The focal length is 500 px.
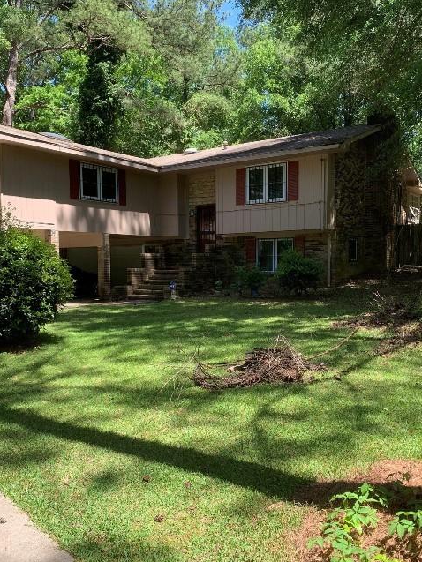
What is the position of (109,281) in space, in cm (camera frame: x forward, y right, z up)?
(1691, -342, 0)

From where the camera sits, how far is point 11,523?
9.79ft

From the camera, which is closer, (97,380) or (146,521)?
(146,521)

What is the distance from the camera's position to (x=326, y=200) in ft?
51.0

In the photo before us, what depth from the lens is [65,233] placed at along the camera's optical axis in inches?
680

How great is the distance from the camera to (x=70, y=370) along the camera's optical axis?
6631 mm

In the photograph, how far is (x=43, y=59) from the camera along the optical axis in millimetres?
29121

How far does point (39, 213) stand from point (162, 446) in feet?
41.2

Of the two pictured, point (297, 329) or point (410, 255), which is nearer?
point (297, 329)

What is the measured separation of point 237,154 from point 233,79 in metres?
15.3

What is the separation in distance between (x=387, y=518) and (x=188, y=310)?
9.64m

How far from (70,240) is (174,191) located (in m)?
4.31

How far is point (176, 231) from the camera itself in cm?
1934

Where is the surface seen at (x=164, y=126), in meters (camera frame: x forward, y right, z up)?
(29.83, -2.72, 9.04)

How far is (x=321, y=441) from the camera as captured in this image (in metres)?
3.99

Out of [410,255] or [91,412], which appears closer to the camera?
[91,412]

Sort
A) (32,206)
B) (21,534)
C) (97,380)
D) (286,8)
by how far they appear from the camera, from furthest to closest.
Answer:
1. (32,206)
2. (286,8)
3. (97,380)
4. (21,534)

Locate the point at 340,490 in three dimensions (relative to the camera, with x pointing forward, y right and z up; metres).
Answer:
(3.12, 0.81, -1.31)

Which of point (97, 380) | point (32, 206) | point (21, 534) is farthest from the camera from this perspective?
point (32, 206)

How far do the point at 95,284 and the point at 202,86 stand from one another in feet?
57.1

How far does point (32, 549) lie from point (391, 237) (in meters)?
19.0

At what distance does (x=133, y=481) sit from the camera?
3420 mm

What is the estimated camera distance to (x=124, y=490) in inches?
130
